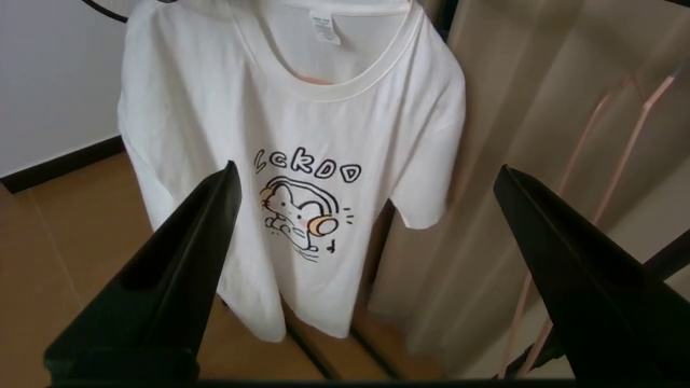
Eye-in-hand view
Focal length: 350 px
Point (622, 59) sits 42.3 cm from the camera.
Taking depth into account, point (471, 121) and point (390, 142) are 19.4 cm apart.
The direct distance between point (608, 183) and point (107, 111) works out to 180.0 cm.
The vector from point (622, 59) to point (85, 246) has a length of 170.7 cm.
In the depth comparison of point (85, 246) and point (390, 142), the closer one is point (390, 142).
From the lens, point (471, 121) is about 64.0 cm away.
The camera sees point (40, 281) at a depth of 125.1 cm.
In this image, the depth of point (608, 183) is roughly 51.4 cm.
